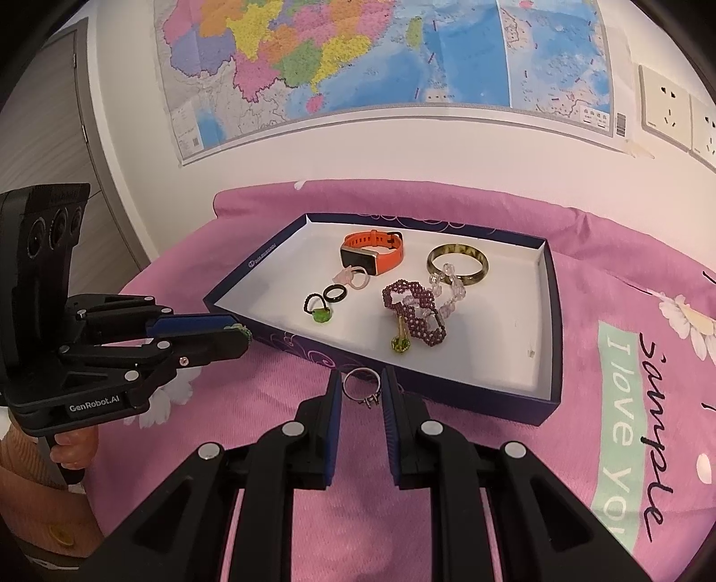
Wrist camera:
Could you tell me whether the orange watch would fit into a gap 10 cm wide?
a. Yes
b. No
a

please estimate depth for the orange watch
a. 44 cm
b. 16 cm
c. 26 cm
c

